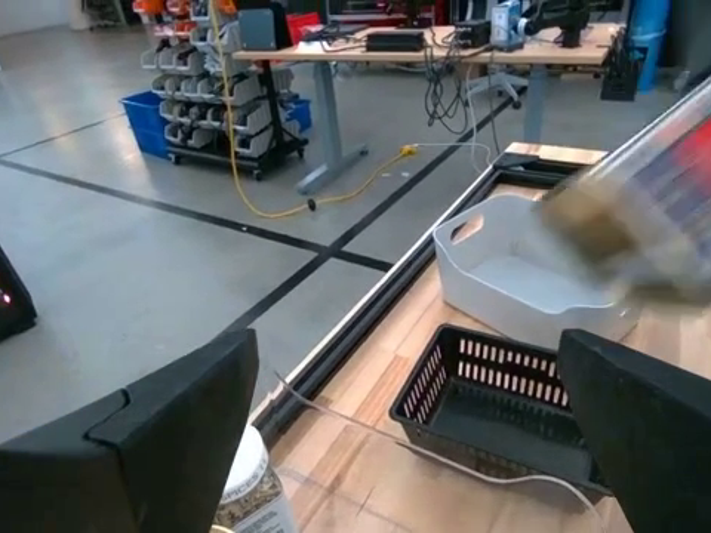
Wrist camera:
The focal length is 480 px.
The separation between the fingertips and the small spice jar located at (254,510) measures 210 mm.
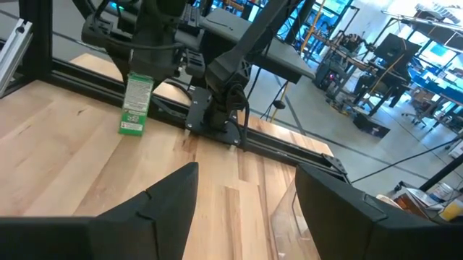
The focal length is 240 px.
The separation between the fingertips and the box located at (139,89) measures 329 mm.
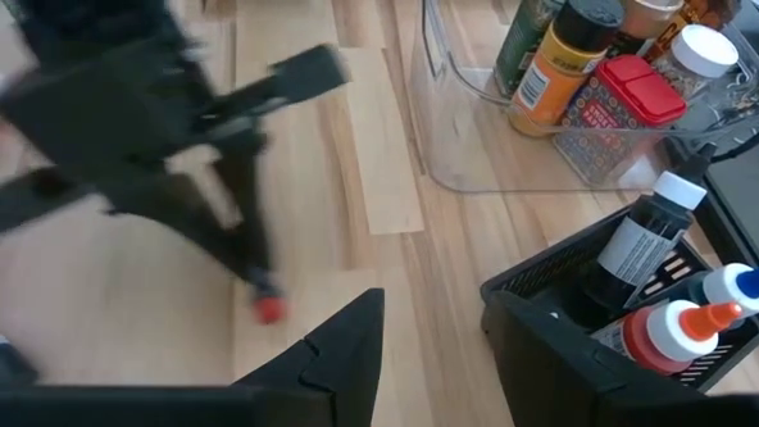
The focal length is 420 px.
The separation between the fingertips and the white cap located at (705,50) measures 318 mm.
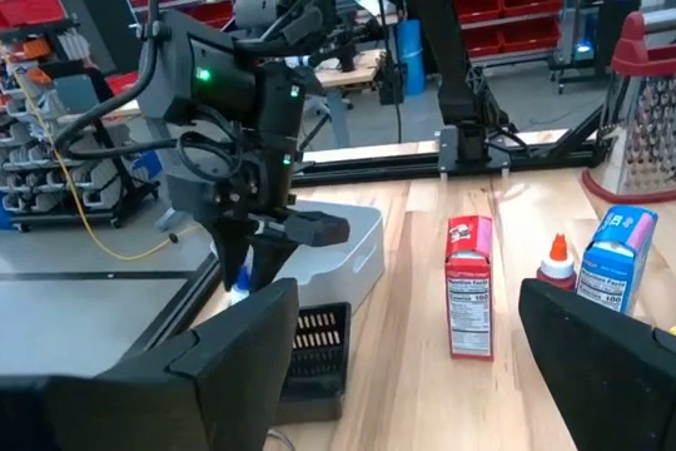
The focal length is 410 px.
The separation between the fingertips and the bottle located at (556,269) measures 291 mm.
